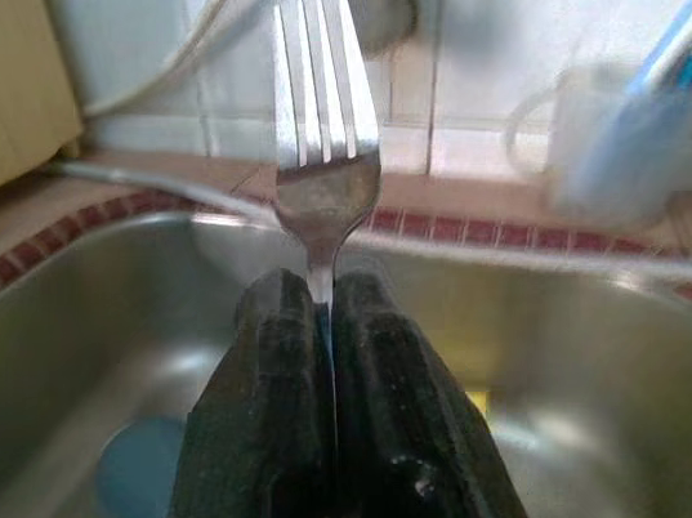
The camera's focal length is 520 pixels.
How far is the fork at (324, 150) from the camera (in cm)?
12.4
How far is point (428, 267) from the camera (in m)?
0.321
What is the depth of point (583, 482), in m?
0.310
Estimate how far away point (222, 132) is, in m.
0.441
